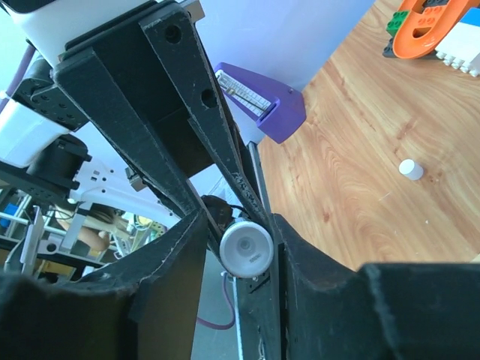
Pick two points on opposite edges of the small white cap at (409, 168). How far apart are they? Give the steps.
Physical span: about 2.9 cm
Edges: (401, 162), (421, 177)
Span in the image = sqrt((421 - 401)^2 + (177 - 162)^2) = 25 px
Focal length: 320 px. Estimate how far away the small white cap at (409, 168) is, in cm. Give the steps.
Depth = focal length * physical span / span in the image = 320 * 2.9 / 25 = 37.1 cm
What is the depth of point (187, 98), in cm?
15.3
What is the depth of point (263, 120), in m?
0.680
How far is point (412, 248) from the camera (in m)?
0.363
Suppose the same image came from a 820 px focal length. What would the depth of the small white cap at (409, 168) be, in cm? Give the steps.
Depth = focal length * physical span / span in the image = 820 * 2.9 / 25 = 95.1 cm
